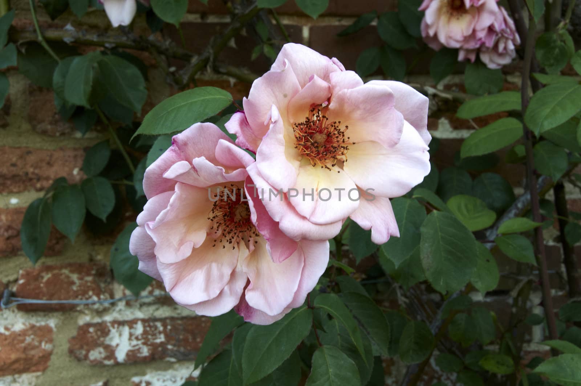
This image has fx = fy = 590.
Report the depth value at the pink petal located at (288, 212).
35 cm
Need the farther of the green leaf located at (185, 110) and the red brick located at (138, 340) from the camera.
The red brick
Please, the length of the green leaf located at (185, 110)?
7 cm
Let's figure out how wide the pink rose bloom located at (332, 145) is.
11 cm
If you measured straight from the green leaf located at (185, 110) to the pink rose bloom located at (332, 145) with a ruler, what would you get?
10 cm
